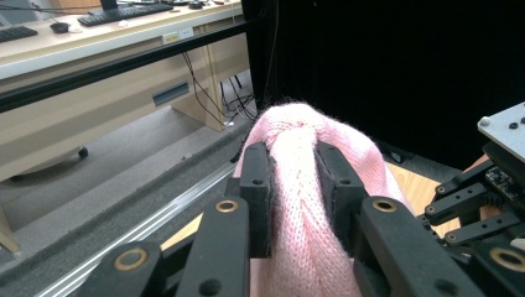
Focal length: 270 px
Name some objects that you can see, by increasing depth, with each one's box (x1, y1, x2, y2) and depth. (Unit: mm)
- white desk: [0, 1, 249, 250]; 1023 mm
- black computer mouse: [50, 22, 69, 33]; 1096 mm
- black curtain: [277, 0, 525, 168]; 1120 mm
- black computer keyboard: [78, 4, 173, 26]; 1259 mm

